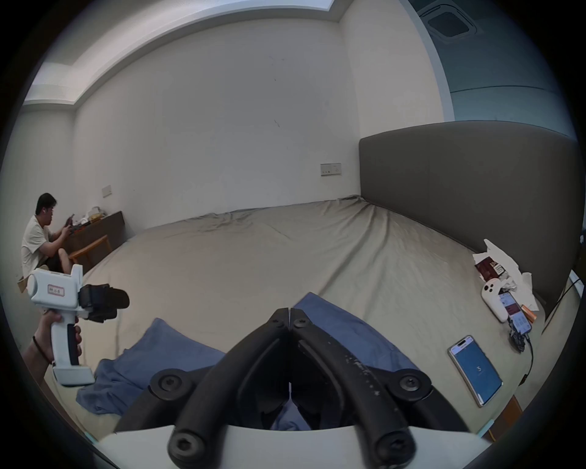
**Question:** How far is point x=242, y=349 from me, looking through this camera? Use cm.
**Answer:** 6.3 centimeters.

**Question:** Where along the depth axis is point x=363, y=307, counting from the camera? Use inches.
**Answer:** 13.6 inches.

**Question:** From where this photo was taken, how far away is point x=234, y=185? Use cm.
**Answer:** 125.5 centimeters.

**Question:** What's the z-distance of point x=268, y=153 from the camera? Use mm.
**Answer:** 1208 millimeters.

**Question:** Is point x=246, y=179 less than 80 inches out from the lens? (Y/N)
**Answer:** Y.

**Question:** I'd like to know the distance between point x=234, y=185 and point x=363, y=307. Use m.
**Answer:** 1.222 meters.

